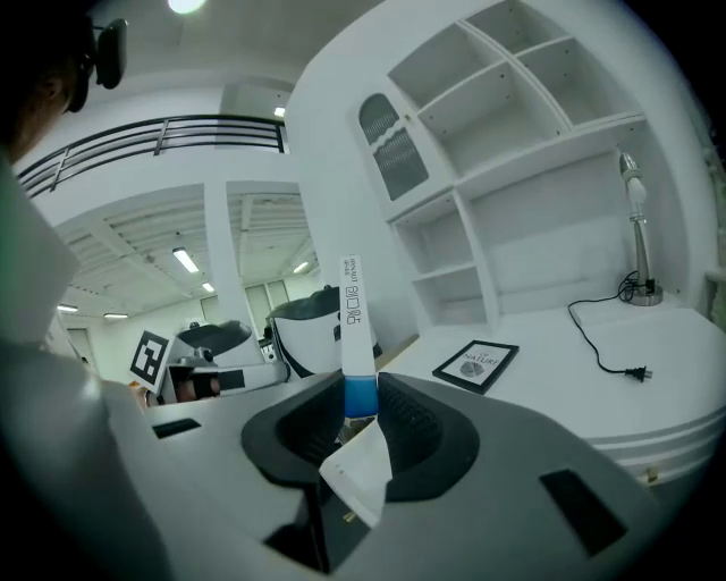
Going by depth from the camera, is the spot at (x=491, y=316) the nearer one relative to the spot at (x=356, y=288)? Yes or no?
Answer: No
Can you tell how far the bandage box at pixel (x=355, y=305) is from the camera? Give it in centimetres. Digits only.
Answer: 12.9
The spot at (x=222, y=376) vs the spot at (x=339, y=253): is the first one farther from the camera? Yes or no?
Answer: No
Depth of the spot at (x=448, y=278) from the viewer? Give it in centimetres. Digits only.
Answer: 77.4
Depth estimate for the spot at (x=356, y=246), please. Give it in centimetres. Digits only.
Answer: 122.7
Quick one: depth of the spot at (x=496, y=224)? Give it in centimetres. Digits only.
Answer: 56.3
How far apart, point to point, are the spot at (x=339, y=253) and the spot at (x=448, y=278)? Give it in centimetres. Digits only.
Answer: 90.4
